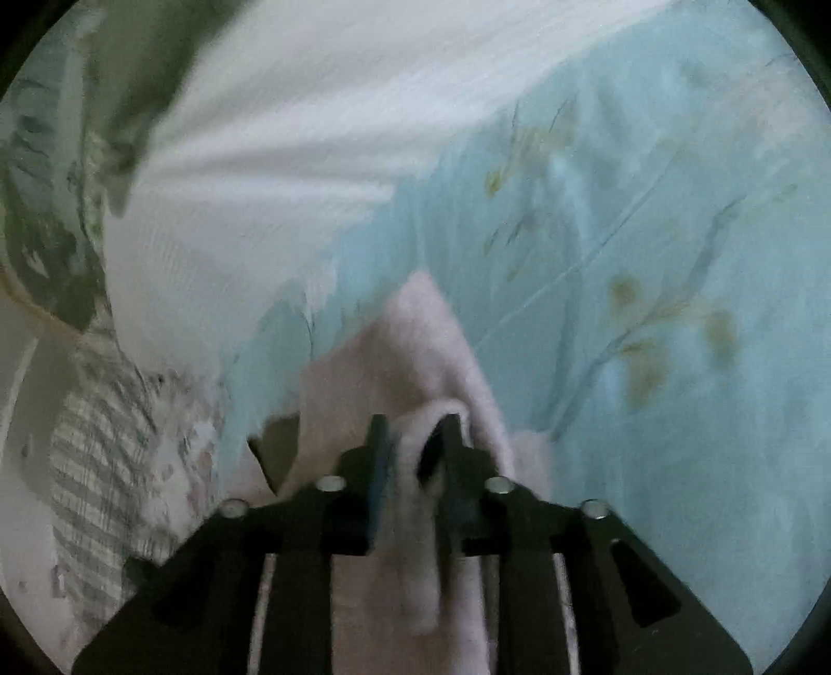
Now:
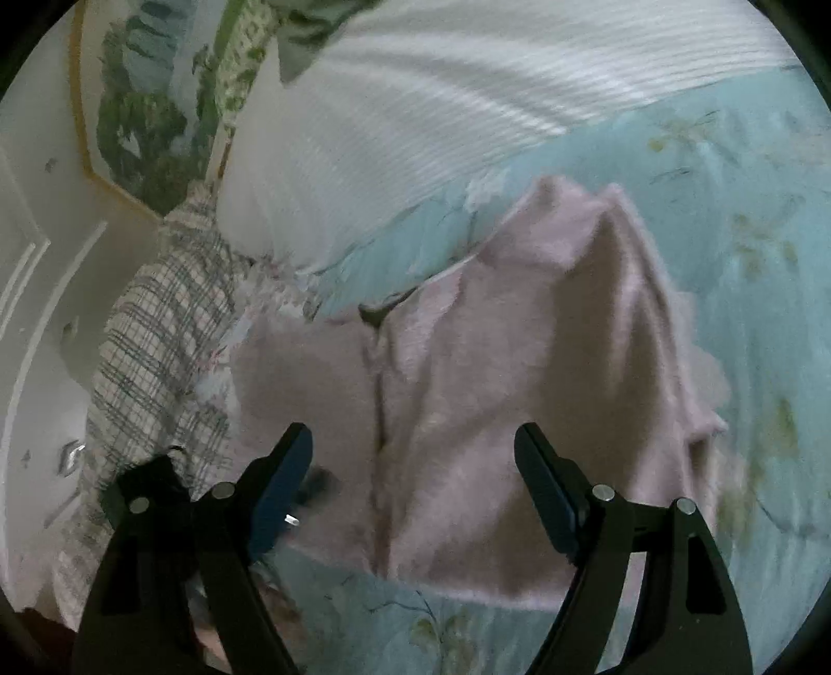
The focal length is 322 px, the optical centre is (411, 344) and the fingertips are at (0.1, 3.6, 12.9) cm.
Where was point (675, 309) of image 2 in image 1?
[515, 467]
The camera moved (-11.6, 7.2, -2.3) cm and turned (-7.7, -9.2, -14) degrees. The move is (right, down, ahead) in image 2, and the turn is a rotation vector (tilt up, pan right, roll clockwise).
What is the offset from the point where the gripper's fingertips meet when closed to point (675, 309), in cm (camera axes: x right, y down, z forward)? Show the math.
Match in image 1: (515, 467)
Lens distortion: too large to triangulate
Estimated depth: about 15.9 cm
Right of the camera: about 17.6 cm
Down from the camera: about -2.3 cm
Offset = (right, down, depth) - fingertips = (17.6, -2.3, 15.9) - (0.1, 3.6, 12.9) = (17.5, -5.9, 3.0) cm
Is that point where the fingertips would close? no
